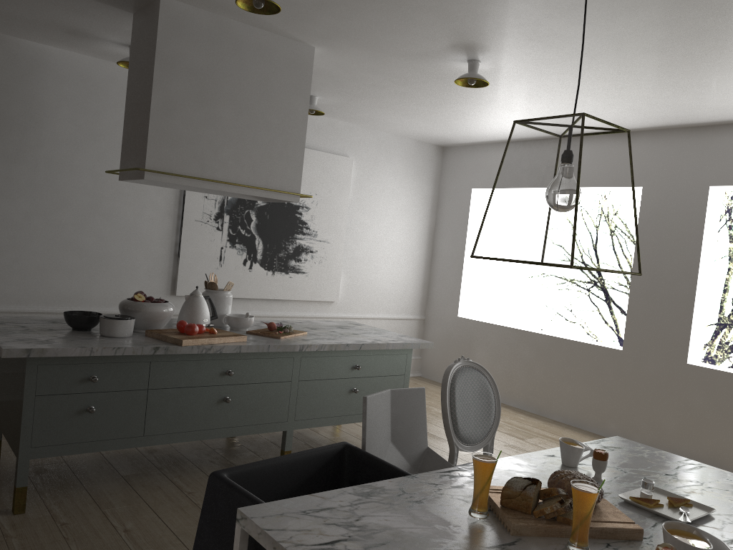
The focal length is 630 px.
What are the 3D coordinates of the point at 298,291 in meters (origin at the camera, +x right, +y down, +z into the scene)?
(-0.60, 0.14, 5.56)

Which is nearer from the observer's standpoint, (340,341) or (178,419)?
(178,419)

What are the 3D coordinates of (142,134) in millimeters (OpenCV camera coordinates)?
(-1122, -703, 3174)

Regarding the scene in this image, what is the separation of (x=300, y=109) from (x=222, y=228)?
1.73 metres

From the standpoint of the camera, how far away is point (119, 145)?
4.55 metres

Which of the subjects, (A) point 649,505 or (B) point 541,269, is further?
(B) point 541,269

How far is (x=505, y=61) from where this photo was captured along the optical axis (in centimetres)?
354

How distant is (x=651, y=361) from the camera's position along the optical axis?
4705 millimetres

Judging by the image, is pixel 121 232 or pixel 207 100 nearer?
pixel 207 100

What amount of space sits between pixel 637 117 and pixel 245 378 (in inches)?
127

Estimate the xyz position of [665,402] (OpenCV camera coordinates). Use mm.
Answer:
(2168, 922, 4604)

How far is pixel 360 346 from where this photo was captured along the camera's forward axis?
3.59 m

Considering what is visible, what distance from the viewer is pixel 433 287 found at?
6.53 m

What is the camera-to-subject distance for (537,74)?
3697 mm

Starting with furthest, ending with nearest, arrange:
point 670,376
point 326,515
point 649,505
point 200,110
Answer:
1. point 670,376
2. point 200,110
3. point 649,505
4. point 326,515

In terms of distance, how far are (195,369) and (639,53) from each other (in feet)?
8.85

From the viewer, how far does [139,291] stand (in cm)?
328

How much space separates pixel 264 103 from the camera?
3.47 m

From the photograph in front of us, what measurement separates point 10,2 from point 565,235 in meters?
3.38

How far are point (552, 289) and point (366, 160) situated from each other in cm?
211

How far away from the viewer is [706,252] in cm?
452

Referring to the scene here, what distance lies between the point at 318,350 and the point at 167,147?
1295mm

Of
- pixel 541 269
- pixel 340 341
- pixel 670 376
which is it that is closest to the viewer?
pixel 340 341
